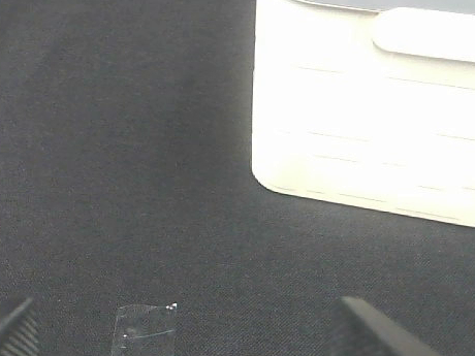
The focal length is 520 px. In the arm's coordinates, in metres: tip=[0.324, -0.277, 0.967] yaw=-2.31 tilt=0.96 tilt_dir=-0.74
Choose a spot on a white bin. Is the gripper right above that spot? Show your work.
White bin: at (384, 106)
Spot straight below the gripper: below the picture
Offset right in the picture ≈ 0.137 m
Offset up in the picture ≈ 0.200 m
Picture right, in the arm's axes = (cos(yaw), sin(yaw)) = (cos(-2.31), sin(-2.31)) = (-0.674, -0.739)
Picture up, in the arm's axes = (-sin(yaw), cos(yaw)) = (0.739, -0.674)
Move = offset right · picture right + offset up · picture up = 0.137 · (-0.674, -0.739) + 0.200 · (0.739, -0.674) = (0.055, -0.236) m
Target = tip + move = (0.324, -0.277) + (0.055, -0.236) = (0.379, -0.513) m
Distance to move = √(0.055² + (-0.236)²) = 0.242 m
Lined up (within 0.02 m)? 0.242 ≥ 0.02, so no
